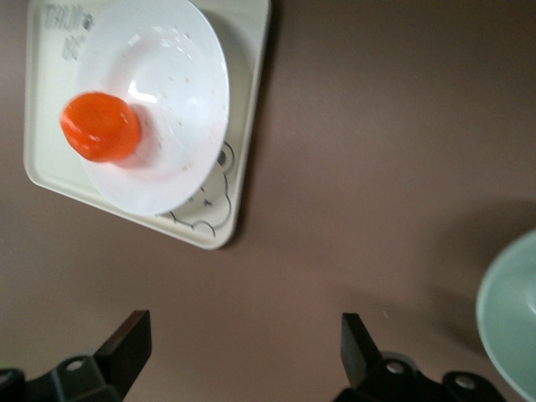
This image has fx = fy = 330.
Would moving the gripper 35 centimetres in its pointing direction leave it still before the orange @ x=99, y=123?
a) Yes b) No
b) No
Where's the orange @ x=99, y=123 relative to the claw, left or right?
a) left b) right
a) left
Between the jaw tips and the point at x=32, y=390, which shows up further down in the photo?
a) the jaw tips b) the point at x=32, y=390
b) the point at x=32, y=390
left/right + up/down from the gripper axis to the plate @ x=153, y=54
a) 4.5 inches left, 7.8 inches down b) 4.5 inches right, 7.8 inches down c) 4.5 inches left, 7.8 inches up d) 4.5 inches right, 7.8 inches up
c) 4.5 inches left, 7.8 inches up
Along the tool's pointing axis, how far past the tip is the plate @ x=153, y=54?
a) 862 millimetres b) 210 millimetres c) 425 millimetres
b) 210 millimetres
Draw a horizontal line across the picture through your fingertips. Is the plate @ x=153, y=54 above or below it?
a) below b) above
b) above
